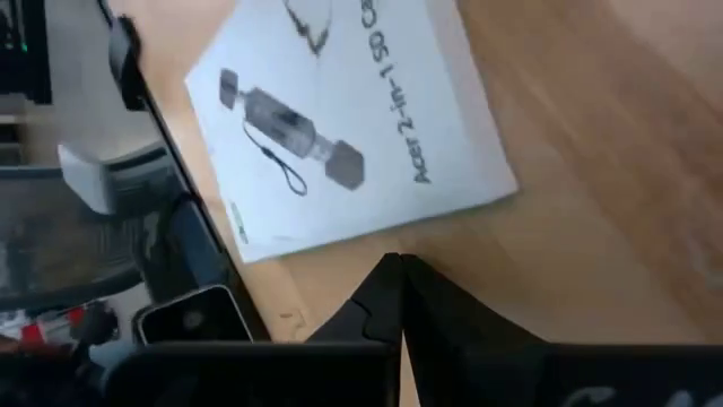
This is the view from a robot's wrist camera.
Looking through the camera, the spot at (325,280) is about 5.7in away.
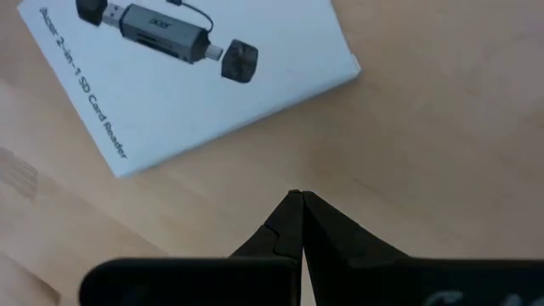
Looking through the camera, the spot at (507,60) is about 3.4in away.
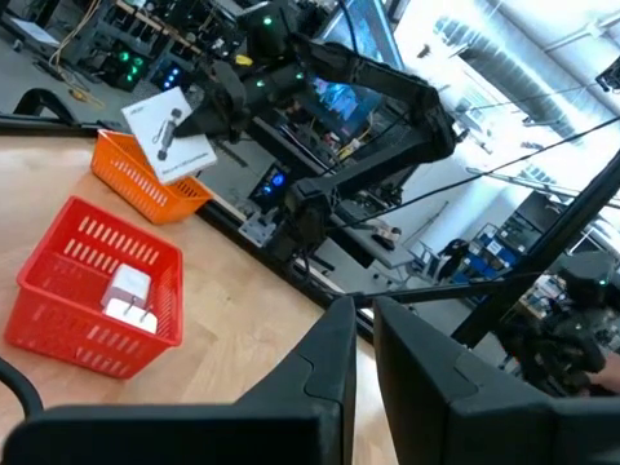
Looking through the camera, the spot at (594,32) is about 126.6in away.
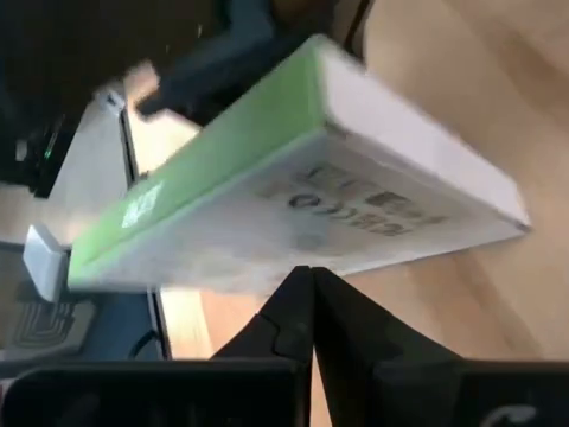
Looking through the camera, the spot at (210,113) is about 4.5in away.
